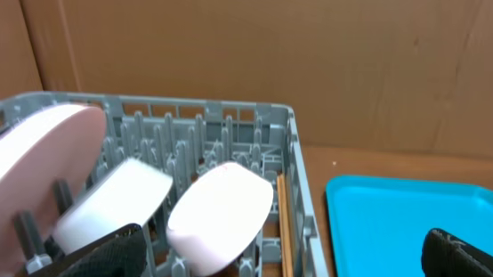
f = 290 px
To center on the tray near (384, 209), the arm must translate right.
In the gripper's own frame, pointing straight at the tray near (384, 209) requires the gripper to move down.
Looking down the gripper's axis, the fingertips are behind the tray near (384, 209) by 28.2cm.
